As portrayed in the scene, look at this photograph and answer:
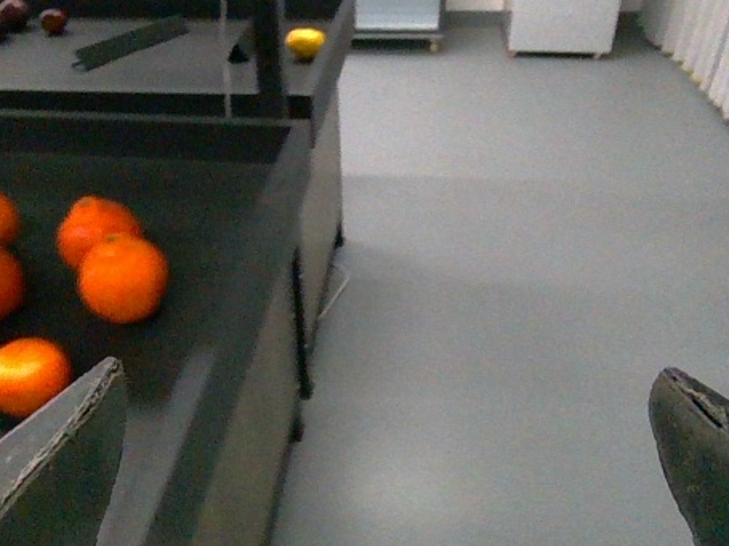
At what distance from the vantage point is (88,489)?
8.6 centimetres

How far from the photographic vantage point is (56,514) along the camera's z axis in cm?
7.9

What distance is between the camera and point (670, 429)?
0.10m

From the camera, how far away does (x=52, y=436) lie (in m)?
0.08

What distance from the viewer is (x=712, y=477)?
3.51 inches

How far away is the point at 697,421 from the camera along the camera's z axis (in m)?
0.09

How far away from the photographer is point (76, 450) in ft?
0.27

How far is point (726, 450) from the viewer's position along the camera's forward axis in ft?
0.28
